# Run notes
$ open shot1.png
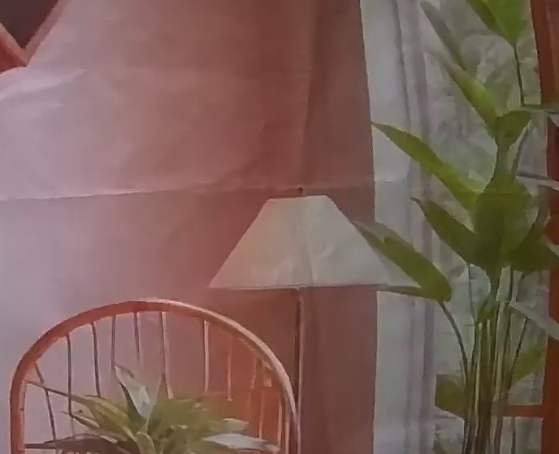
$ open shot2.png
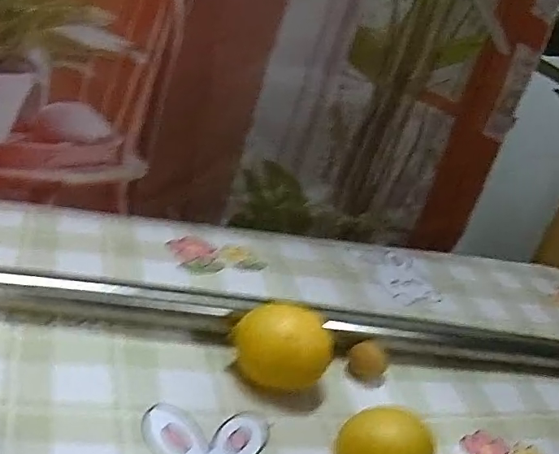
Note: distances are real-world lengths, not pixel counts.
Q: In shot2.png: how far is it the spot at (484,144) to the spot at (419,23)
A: about 21.8 centimetres
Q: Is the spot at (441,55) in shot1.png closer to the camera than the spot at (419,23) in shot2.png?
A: no
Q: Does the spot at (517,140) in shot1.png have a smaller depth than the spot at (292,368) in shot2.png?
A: no
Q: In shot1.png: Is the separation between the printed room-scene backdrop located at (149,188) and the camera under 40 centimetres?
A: no
